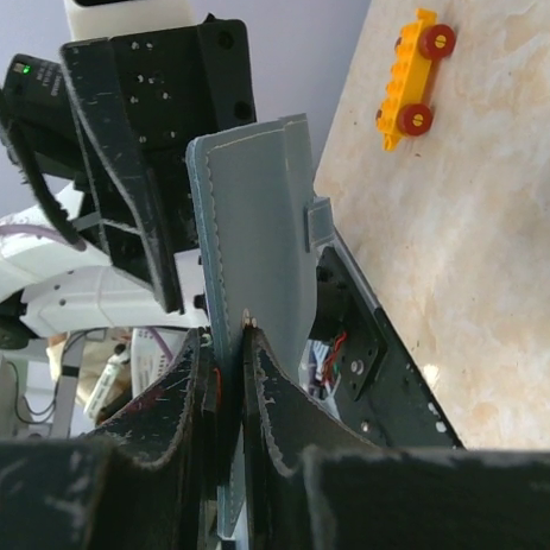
How far does the hand have to reach forward to get level with the small yellow toy car? Reply in plain English.
0.333 meters.
The gripper needs to line up with the small yellow toy car; what side-to-side move does that take? Reply in plain English.
Around 0.154 meters right.
